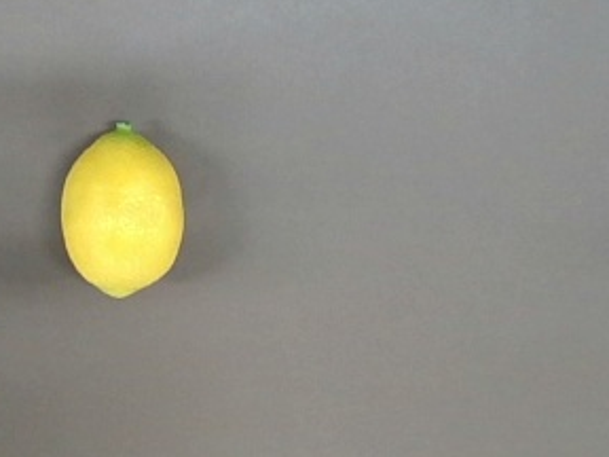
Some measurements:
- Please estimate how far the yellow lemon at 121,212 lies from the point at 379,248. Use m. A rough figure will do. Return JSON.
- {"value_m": 0.15}
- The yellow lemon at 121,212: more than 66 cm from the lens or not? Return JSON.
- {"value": false}
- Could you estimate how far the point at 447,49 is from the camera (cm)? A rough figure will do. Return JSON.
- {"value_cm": 45}
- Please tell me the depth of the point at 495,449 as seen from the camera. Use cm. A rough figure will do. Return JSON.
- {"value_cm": 53}
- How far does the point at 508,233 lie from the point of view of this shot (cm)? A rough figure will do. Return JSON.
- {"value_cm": 49}
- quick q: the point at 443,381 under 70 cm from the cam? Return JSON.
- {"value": true}
